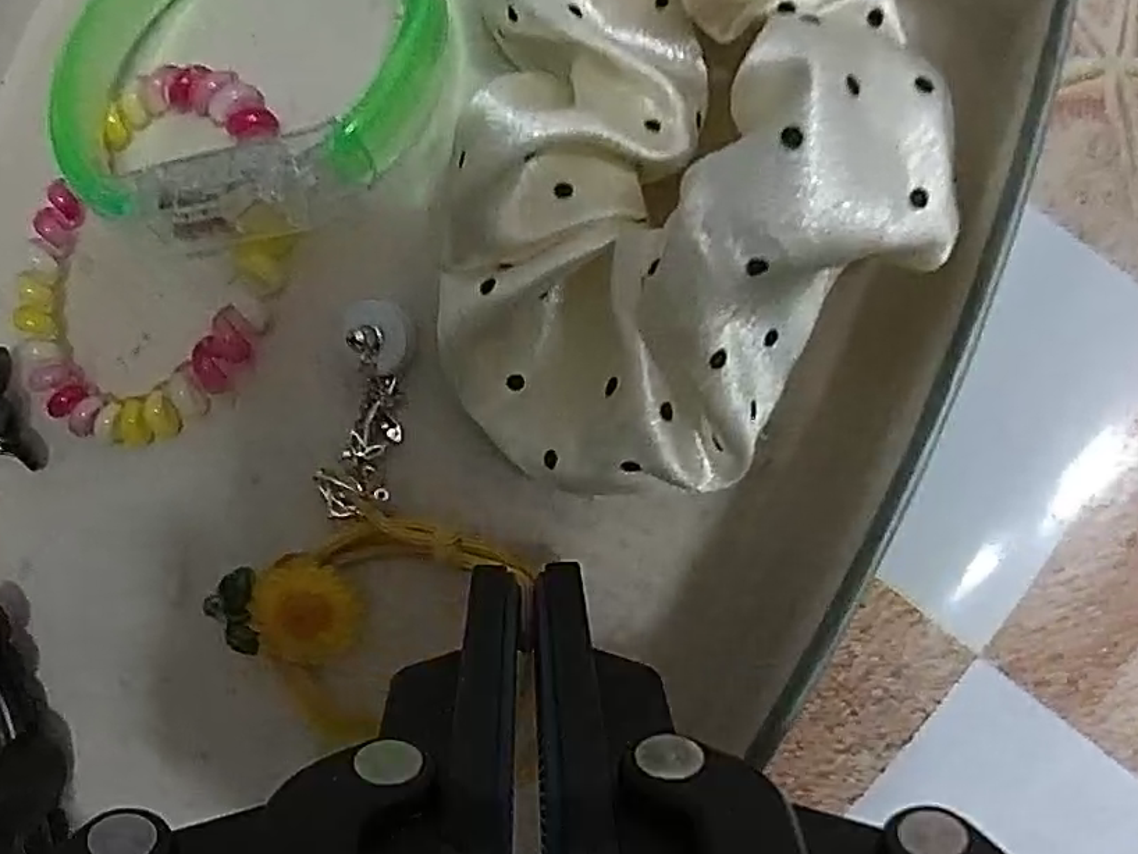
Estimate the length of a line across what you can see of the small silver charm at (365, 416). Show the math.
Real size ≈ 3.7 cm
Edge pixels: (345, 519), (389, 303)
Size in the image = sqrt((389 - 345)^2 + (519 - 303)^2) = 220 px
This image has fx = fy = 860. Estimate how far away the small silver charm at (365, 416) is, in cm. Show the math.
Depth = focal length * real size / size in the image = 860 * 3.7 / 220 = 14.5 cm
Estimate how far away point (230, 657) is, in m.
0.145
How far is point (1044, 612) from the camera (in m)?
0.116
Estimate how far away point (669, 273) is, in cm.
9.7
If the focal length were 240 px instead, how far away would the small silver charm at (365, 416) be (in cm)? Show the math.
Depth = focal length * real size / size in the image = 240 * 3.7 / 220 = 4.0 cm
